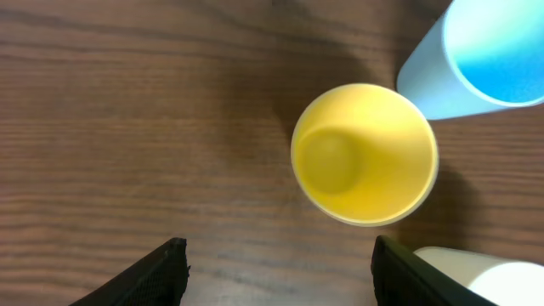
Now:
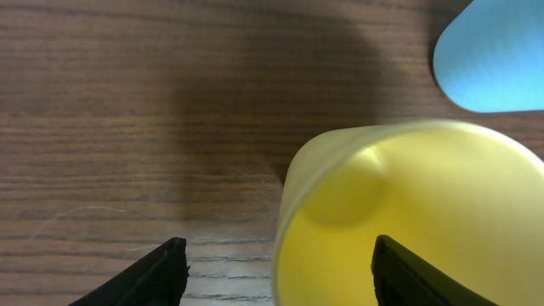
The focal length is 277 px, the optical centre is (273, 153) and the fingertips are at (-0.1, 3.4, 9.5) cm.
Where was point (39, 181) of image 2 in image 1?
[135, 160]
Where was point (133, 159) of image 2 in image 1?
[194, 146]
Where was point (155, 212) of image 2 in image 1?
[209, 182]
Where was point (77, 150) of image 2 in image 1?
[160, 140]
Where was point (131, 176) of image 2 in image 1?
[193, 158]
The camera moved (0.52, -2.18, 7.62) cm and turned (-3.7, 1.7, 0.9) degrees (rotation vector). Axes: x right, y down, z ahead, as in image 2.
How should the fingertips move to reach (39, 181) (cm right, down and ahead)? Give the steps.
In image 1: (135, 160)
Lens distortion: small
Without the rotation = (135, 160) rotated by (3.7, -1.7, -0.9) degrees = (125, 144)
Parallax in x = 125 - 39 = 86 px
Pixels from centre = 125 - 273 = -148 px
Depth = (focal length * move right - pixels from centre * move ahead) / parallax = (277 * 0.52 - (-148) * 7.62) / 86 = (144.04 - (-1127.76)) / 86 = 1271.8 / 86 = 14.8 cm
Right of the camera: about -12.7 cm
Down from the camera: about 1.5 cm
From the fingertips = (right, down, depth) - fingertips = (-12.7, 1.5, 14.8) - (-0.1, 3.4, 9.5) = (-12.6, -1.9, 5.3) cm
Between the fingers? no
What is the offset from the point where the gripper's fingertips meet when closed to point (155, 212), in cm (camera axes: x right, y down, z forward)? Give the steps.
In image 1: (209, 182)
Lens distortion: small
Without the rotation = (209, 182) rotated by (3.7, -1.7, -0.9) degrees = (201, 165)
Parallax in y = 165 - 212 = -47 px
Pixels from centre = 165 - 153 = 12 px
Depth = (focal length * move down - pixels from centre * move ahead) / parallax = (277 * (-2.18) - 12 * 7.62) / (-47) = (-603.86 - 91.44) / (-47) = -695.3 / (-47) = 14.8 cm
Right of the camera = (x - centre x) * depth / focal length = (155 - 273) * 14.8 / 277 = -6.3 cm
Down from the camera = (y - centre y) * depth / focal length = (212 - 153) * 14.8 / 277 = 3.2 cm
From the fingertips = (right, down, depth) - fingertips = (-6.3, 3.2, 14.8) - (-0.1, 3.4, 9.5) = (-6.2, -0.2, 5.3) cm
Between the fingers? no
